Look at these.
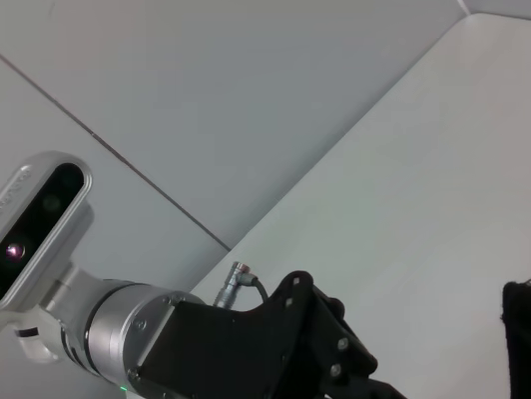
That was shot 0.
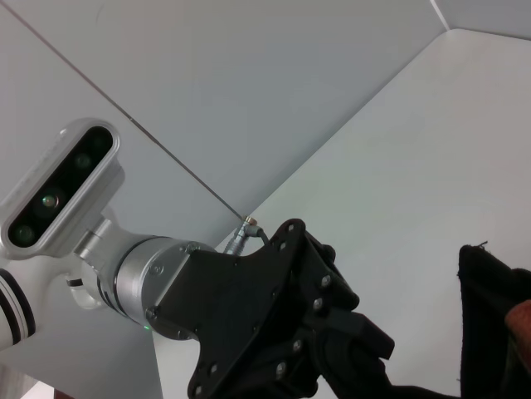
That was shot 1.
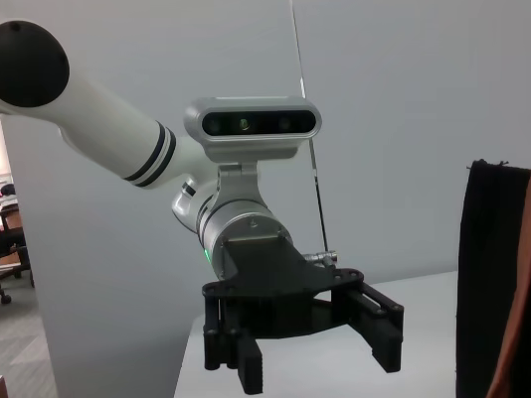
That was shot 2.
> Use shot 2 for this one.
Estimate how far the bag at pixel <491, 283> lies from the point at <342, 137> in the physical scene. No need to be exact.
Close to 55 cm.
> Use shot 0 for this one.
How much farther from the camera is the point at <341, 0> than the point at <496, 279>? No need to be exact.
20 cm farther.
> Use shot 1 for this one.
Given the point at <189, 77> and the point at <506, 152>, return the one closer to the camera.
The point at <506, 152> is closer to the camera.
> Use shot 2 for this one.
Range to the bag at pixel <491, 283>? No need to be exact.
Maybe 26 cm.
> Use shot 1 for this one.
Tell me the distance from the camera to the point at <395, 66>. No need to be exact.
Roughly 73 cm from the viewpoint.
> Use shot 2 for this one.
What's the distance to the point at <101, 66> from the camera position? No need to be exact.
The camera is 77 cm from the point at <101, 66>.
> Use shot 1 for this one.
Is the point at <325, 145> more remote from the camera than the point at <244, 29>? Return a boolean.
true
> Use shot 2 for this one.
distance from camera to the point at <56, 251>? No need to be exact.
Its depth is about 80 cm.
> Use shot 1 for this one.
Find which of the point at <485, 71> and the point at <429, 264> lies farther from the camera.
It would be the point at <485, 71>.
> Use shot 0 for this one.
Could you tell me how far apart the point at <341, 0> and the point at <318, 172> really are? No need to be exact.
Close to 20 cm.
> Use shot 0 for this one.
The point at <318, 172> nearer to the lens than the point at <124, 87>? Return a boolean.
false
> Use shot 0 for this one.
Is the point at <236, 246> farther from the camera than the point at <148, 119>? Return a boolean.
true
